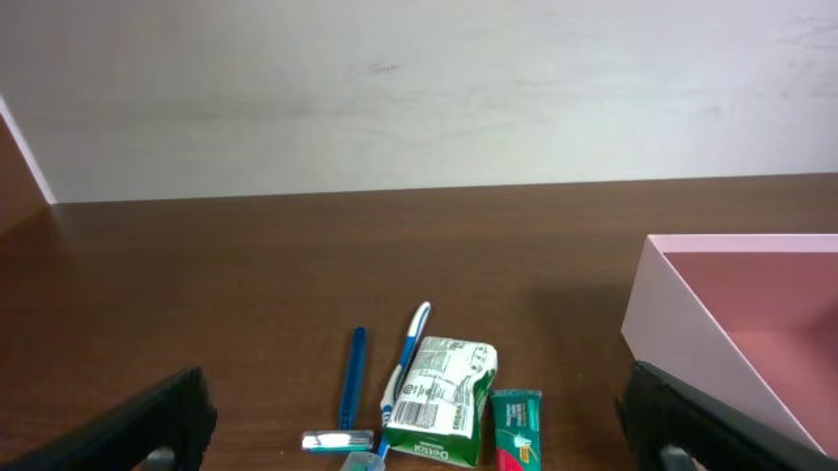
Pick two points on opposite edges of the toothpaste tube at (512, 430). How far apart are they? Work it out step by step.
Actual span ≈ 2.6 cm
Edges: (495, 430), (538, 430)
Apparent span = 538 - 495 = 43 px
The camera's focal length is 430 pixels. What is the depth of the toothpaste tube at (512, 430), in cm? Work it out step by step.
Distance from the camera = focal length * actual span / apparent span = 430 * 2.6 / 43 = 26.0 cm
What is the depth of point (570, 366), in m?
0.320
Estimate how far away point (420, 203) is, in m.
0.584
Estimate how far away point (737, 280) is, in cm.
31.6
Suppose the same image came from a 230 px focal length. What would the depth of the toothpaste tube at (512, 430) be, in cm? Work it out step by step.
Distance from the camera = focal length * actual span / apparent span = 230 * 2.6 / 43 = 13.9 cm
